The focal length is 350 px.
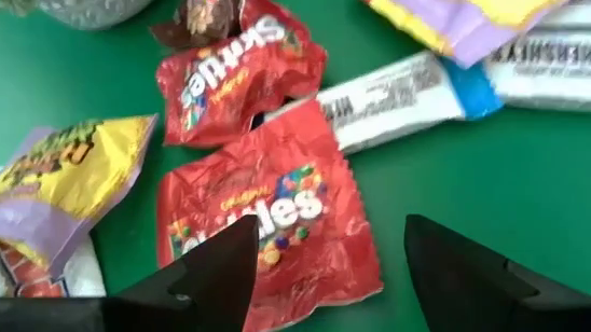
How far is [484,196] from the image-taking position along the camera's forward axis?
117 millimetres

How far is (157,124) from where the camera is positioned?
173 millimetres

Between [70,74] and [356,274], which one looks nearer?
[356,274]

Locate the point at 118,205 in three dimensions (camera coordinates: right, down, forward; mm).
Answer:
(-82, 18, 161)

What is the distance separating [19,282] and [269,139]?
111mm

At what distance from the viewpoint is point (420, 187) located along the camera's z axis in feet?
0.409

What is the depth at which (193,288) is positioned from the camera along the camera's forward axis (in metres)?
0.063

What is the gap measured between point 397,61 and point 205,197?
97 mm

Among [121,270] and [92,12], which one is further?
[92,12]

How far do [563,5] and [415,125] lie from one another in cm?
6.8

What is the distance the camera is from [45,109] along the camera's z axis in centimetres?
20.4

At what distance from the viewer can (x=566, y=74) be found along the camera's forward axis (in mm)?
115

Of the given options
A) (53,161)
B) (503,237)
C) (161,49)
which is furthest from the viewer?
(161,49)

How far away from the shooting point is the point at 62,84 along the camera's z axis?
0.685 ft

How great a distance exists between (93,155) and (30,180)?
2.3 centimetres

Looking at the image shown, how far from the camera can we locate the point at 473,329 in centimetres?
6.9

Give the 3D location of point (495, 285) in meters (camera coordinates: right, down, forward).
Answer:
(0.037, 0.022, 0.063)

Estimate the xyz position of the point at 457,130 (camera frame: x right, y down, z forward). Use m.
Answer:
(0.060, -0.013, 0.129)

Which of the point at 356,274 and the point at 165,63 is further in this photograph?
the point at 165,63

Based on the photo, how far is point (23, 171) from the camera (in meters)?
0.139

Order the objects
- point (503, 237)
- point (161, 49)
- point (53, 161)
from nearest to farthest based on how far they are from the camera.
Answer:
point (503, 237) → point (53, 161) → point (161, 49)

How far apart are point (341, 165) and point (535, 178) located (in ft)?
0.211

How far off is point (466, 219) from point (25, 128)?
0.774ft
